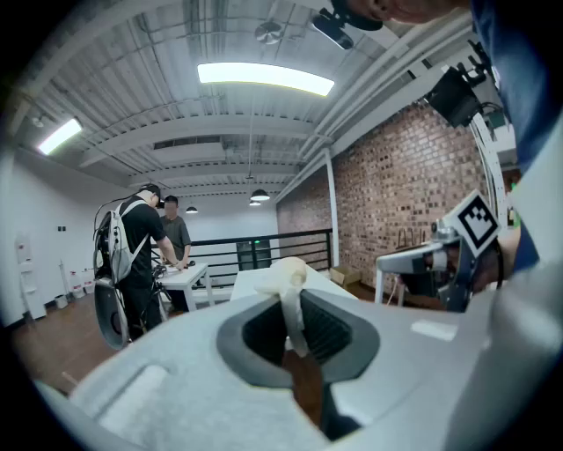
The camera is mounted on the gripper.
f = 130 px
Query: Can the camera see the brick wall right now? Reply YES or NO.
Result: YES
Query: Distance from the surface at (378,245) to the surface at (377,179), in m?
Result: roughly 0.88m
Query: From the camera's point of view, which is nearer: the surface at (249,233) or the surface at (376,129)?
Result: the surface at (376,129)
